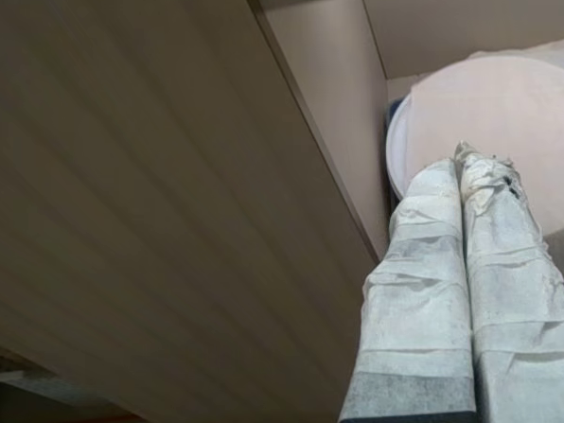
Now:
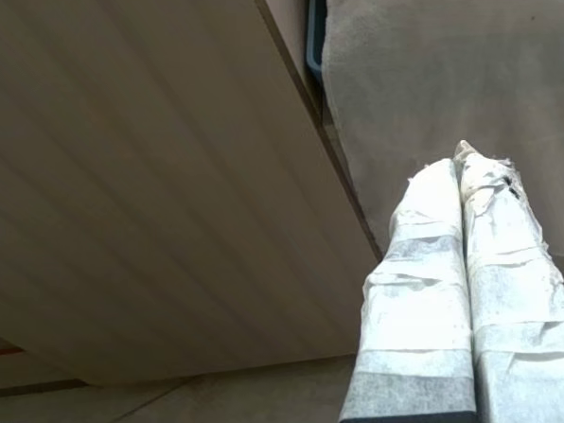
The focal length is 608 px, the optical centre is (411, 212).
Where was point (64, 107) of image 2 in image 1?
[249, 312]
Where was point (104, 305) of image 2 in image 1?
[229, 401]
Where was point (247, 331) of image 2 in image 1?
[326, 413]
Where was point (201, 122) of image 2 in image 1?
[331, 316]
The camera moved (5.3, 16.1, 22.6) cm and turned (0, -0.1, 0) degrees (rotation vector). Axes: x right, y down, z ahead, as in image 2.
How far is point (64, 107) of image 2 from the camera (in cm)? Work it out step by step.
Same point in image 1: (249, 312)
Lens distortion: small
Without the rotation = (249, 312) rotated by (0, 0.1, 0) degrees = (250, 312)
Shift in y = 312 − 107 = 205 px
Pixels from centre = 312 − 212 = 100 px
Depth = (focal length × move down − pixels from centre × move ahead) / shift = (608 × 16.1 − 100 × 22.6) / 205 = (9788.8 − 2260) / 205 = 7528.8 / 205 = 36.7 cm
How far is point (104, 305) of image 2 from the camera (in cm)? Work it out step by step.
Same point in image 1: (229, 401)
Lens distortion: small
Without the rotation = (229, 401) rotated by (0, 0.1, 0) degrees = (230, 401)
Shift in x = 230 − 104 = 126 px
Pixels from centre = 230 − 411 = -181 px
Depth = (focal length × move right − pixels from centre × move ahead) / shift = (608 × 5.3 − (-181) × 22.6) / 126 = (3222.4 − (-4090.6)) / 126 = 7313 / 126 = 58.0 cm
